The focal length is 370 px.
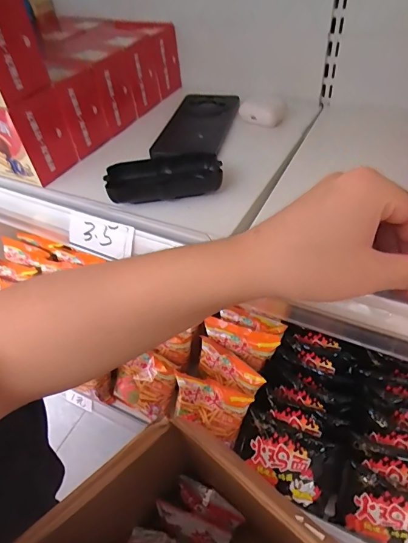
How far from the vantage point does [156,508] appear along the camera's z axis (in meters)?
0.62

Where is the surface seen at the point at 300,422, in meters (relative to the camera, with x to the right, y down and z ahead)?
(0.158, 0.248, 0.611)

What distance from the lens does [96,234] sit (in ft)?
1.19

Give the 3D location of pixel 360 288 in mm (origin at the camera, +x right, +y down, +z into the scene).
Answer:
(96, 10, 229)

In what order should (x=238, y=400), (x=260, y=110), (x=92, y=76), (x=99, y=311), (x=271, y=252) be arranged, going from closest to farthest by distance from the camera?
(x=271, y=252)
(x=99, y=311)
(x=92, y=76)
(x=260, y=110)
(x=238, y=400)

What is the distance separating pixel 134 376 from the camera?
0.69 metres

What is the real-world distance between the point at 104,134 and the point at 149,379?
0.43m

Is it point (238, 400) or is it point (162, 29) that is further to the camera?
point (238, 400)

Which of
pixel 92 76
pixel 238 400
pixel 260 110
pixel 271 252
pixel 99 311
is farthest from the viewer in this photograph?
pixel 238 400

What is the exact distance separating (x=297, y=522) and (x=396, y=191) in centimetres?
36.7

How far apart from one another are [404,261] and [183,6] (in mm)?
505

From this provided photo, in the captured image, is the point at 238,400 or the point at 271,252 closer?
the point at 271,252

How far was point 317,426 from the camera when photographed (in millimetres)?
606

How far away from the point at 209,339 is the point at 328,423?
245mm

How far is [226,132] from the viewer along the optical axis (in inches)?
17.84

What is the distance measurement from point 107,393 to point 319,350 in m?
0.42

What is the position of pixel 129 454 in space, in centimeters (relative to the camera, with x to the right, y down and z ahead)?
(-9.1, 22.4, 45.5)

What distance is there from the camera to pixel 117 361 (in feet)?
1.00

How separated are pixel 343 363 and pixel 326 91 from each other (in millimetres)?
442

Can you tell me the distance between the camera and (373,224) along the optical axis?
0.738 feet

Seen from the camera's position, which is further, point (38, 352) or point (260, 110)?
point (260, 110)

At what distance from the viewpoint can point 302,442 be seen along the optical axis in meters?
0.59

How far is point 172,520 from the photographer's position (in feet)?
1.99
